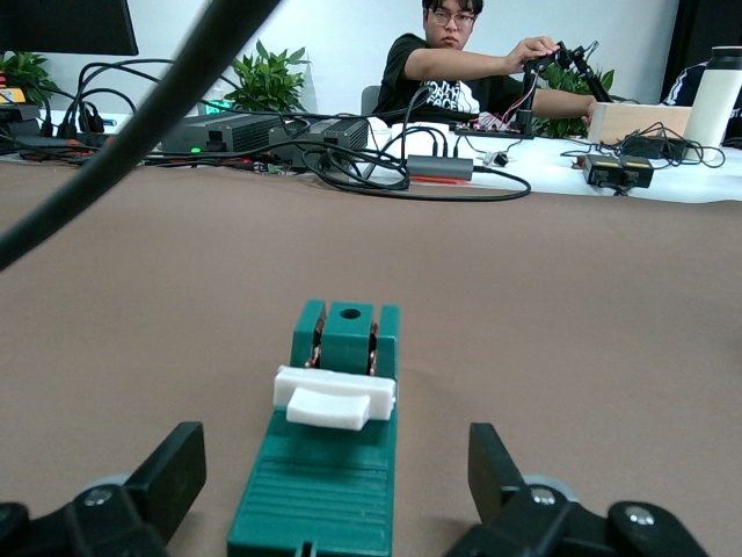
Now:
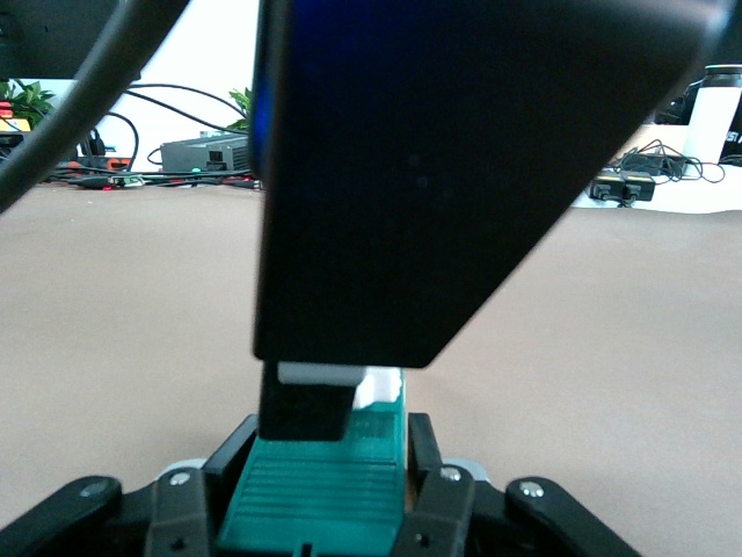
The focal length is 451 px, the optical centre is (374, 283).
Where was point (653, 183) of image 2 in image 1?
[651, 169]
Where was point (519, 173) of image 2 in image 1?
moved
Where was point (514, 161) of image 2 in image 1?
moved
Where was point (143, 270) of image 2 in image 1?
[146, 259]
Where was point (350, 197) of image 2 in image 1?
moved
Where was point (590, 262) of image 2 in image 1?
[582, 255]
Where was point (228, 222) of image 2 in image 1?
[229, 207]
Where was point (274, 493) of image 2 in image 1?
[276, 492]
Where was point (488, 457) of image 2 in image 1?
hidden
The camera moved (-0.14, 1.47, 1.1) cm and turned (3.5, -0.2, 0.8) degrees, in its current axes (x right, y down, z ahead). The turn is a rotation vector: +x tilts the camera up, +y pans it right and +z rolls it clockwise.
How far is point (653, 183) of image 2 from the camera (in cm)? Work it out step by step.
In image 1: (651, 169)
Lens distortion: small
With the camera's turn undone = (651, 169) rotated by (-3.5, 0.2, -0.8) degrees = (648, 194)
Parallax in y = 194 - 183 = 11 px
Pixels from centre = 194 - 283 = -89 px
Depth = (focal length * move down - pixels from centre * move ahead) / parallax = (451 * 1.47 - (-89) * 1.1) / 11 = (662.97 - (-97.9)) / 11 = 760.87 / 11 = 69.2 cm
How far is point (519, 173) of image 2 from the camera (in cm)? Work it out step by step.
In image 1: it moved, so can't triangulate
Depth ≈ 6.2 cm
